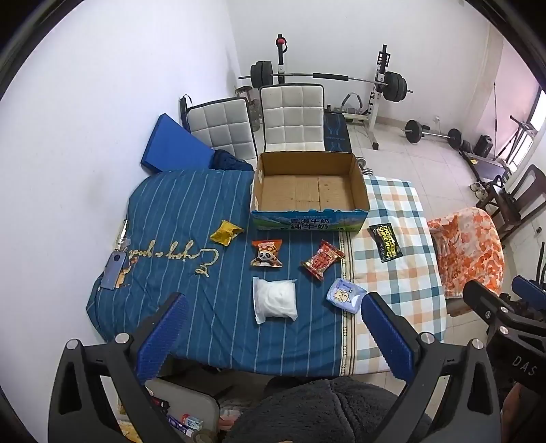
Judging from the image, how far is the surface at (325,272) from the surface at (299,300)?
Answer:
about 0.111 m
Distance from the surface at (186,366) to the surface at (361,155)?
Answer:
about 2.240 m
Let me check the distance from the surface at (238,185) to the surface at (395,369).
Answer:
about 0.756 m
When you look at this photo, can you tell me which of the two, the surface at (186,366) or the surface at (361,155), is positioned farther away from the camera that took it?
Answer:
the surface at (361,155)
